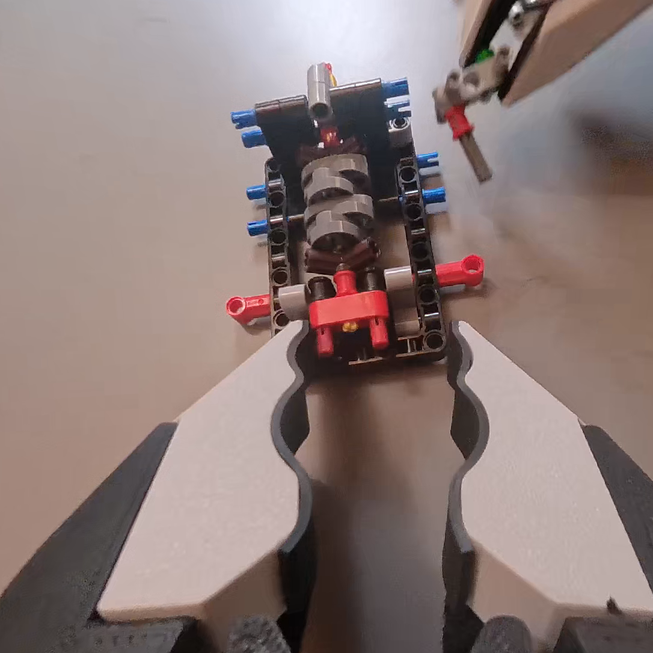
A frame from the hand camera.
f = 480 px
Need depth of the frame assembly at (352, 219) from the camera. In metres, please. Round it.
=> 0.15
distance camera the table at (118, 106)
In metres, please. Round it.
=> 0.23
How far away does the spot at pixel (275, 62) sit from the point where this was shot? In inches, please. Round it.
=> 9
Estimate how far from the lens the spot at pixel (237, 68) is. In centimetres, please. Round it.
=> 23
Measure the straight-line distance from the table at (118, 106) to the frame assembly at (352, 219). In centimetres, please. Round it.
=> 14
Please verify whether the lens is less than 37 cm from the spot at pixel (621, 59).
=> Yes.
